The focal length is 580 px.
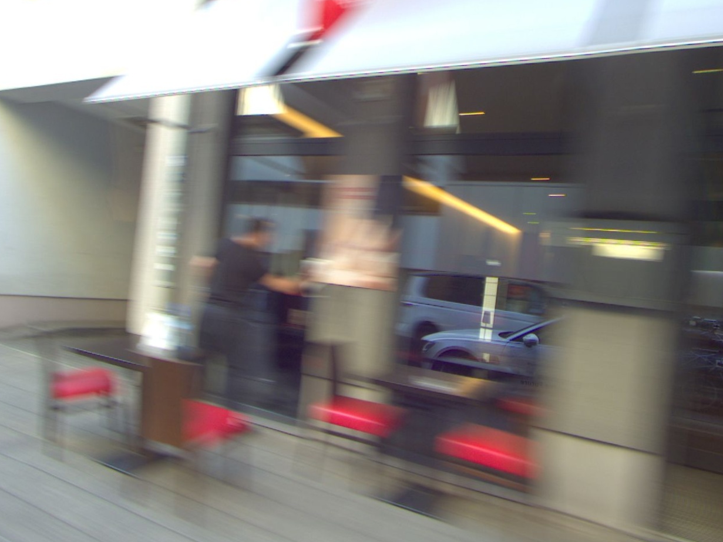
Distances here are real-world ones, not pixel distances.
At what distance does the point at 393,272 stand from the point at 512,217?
900cm

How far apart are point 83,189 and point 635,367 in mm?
7822

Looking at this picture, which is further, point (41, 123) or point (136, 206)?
point (136, 206)

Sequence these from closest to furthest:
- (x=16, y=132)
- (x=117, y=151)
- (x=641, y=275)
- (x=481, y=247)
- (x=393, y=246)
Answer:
1. (x=641, y=275)
2. (x=393, y=246)
3. (x=16, y=132)
4. (x=117, y=151)
5. (x=481, y=247)

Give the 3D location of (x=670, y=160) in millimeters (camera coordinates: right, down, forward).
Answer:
(1794, -619, 3480)

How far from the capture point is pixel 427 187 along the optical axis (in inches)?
401

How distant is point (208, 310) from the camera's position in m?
4.53

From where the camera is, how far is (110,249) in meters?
9.01

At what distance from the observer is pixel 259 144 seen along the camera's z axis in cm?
510

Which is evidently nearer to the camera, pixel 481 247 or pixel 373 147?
pixel 373 147

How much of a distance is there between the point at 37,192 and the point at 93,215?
0.91 m

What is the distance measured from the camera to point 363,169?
4.46 metres

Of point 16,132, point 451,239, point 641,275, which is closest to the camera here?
point 641,275

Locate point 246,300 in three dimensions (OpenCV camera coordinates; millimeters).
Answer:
(-919, 225, 4585)

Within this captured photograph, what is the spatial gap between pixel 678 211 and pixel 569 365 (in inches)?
42.8

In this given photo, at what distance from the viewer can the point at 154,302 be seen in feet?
18.0

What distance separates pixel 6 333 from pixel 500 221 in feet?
33.6

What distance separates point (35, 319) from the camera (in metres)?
8.04

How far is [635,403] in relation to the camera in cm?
348

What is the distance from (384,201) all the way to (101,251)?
6171mm

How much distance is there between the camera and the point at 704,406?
6.63 m

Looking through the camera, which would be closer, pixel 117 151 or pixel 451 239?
pixel 117 151

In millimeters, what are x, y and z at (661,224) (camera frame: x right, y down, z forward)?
(1723, -257, 3428)
